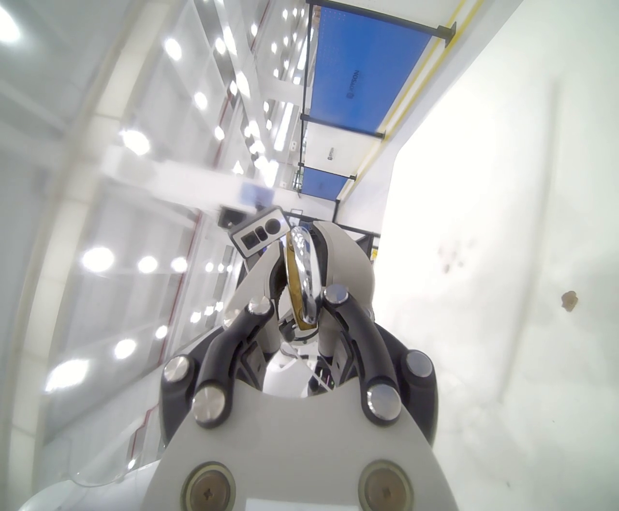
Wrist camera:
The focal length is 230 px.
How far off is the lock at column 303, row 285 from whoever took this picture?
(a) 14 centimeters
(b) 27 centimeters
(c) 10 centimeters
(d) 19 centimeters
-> c
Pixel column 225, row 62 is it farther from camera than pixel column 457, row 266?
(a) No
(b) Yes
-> b
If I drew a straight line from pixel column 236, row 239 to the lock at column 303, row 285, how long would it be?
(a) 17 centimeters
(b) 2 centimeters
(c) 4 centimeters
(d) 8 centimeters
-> a
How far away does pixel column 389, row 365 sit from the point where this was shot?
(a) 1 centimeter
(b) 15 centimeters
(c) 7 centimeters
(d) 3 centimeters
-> c
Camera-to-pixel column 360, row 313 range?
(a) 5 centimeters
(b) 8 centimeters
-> b
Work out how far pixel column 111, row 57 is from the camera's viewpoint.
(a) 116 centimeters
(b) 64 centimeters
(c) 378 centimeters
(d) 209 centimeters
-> d
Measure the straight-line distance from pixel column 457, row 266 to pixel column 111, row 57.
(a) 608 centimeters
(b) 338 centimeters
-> b
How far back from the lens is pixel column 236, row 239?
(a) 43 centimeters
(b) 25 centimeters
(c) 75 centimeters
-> b
